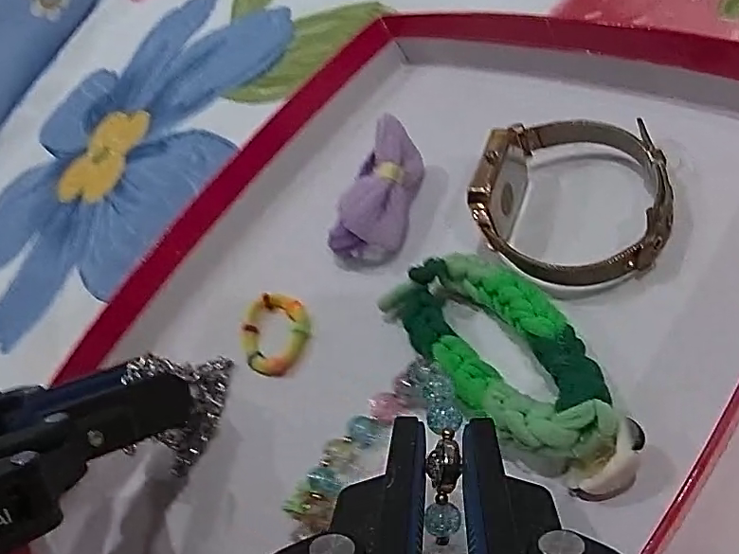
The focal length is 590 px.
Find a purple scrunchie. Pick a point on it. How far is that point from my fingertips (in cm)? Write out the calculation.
Where the fingertips would meet: at (441, 444), depth ≈ 12.9 cm
Purple scrunchie: at (369, 229), depth ≈ 19.3 cm
Forward = object depth - fingertip depth = 19.3 - 12.9 = 6.4 cm
Right of the fingertips ≈ -2.3 cm
Down from the fingertips ≈ -5.4 cm
Distance = √(forward² + right² + down²) = √(6.4² + (-2.3)² + (-5.4)²) = 8.7 cm
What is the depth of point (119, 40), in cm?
41.4
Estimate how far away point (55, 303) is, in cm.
26.2
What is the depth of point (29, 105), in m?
0.433
